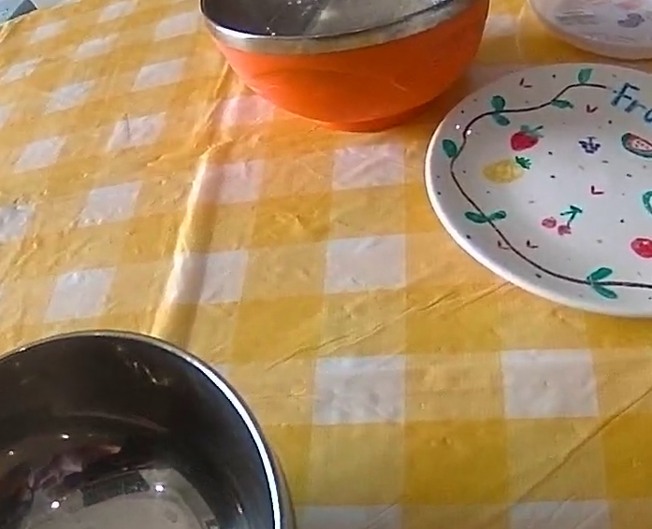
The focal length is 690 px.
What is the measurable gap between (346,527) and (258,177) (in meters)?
0.174

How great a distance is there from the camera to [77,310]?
294 mm

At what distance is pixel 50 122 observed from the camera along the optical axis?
1.342 feet

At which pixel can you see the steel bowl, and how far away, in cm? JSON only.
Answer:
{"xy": [68, 497], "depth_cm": 16.9}

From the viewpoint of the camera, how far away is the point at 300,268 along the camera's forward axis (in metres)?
0.280

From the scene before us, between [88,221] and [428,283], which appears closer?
[428,283]

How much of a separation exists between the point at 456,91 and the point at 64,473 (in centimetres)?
25.5

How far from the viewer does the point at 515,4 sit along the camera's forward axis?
0.385 meters

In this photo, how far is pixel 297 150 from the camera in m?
0.330

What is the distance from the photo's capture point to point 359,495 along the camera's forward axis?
21.2cm

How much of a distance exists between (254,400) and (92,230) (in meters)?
0.139

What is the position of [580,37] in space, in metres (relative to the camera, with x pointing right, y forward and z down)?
(0.129, 0.333, -0.122)

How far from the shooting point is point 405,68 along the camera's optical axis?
277 millimetres

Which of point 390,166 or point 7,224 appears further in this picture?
point 7,224

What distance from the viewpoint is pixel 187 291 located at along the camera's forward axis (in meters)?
0.286

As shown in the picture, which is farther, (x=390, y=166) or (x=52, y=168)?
(x=52, y=168)

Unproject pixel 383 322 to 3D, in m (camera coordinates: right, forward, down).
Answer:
(0.021, 0.254, 0.021)

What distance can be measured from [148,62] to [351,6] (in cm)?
15.7
